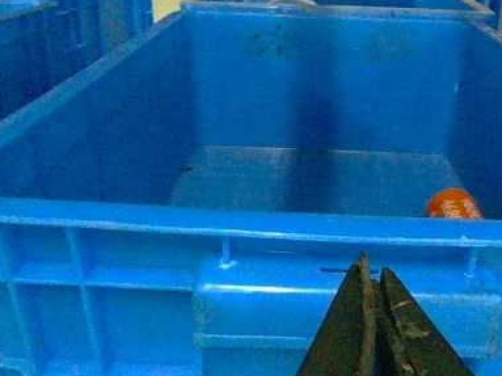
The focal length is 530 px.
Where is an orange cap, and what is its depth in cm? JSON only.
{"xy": [452, 205], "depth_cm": 42.1}
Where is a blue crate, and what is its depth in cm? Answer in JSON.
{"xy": [271, 224], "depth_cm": 17.3}
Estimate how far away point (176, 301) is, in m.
0.191
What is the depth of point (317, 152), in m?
0.602
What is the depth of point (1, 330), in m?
0.206
